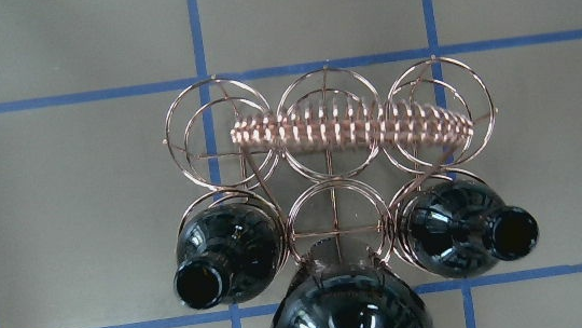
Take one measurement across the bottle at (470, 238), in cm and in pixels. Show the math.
Actual size ~ 6.8 cm
Edges: (448, 181), (483, 272)
Size in the image = sqrt((483 - 448)**2 + (272 - 181)**2) = 97 px
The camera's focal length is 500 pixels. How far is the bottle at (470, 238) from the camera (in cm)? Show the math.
Depth = focal length * actual size / size in the image = 500 * 6.8 / 97 = 35.1 cm
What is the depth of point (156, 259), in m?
0.507
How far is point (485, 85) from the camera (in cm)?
50.7
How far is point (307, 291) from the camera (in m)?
0.214
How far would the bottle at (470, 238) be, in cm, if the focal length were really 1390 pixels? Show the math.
Depth = focal length * actual size / size in the image = 1390 * 6.8 / 97 = 97.4 cm
